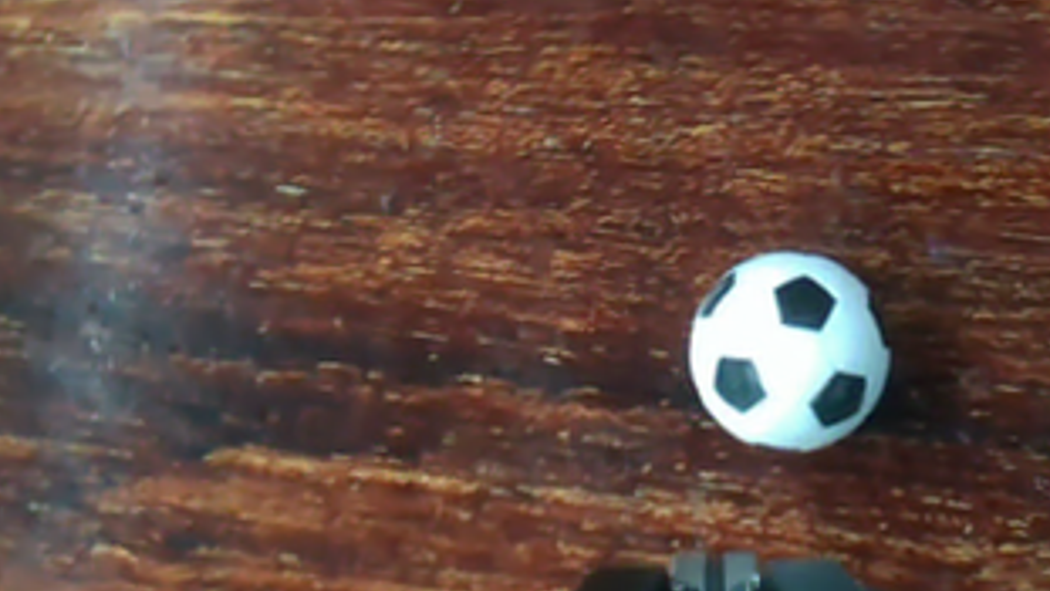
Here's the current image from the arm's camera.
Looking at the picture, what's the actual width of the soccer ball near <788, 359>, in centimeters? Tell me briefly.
The soccer ball near <788, 359> is roughly 3.3 cm across.
